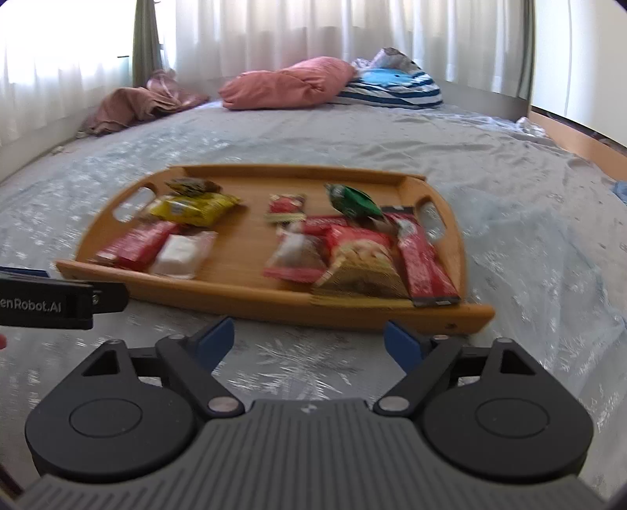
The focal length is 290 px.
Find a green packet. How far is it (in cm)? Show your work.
Position in the image: (349, 201)
Edges: (327, 190), (380, 217)
Span in the image = √((380 - 327)² + (217 - 190)²) = 59 px
Physical span ≈ 5.7 cm
Depth = focal length · physical span / span in the image = 290 · 5.7 / 59 = 28.0 cm
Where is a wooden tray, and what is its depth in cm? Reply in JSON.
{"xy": [231, 291], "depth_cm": 18.4}
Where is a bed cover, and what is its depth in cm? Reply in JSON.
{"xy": [530, 204], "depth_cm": 35.4}
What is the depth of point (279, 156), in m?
0.49
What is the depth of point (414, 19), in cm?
112.2
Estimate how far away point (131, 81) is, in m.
1.29
